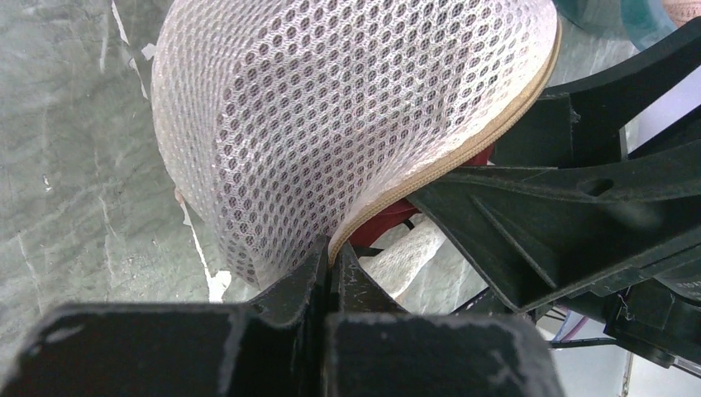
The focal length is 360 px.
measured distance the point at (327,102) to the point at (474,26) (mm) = 52
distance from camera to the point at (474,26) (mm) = 109
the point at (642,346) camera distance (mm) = 341
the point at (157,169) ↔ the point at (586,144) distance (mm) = 214
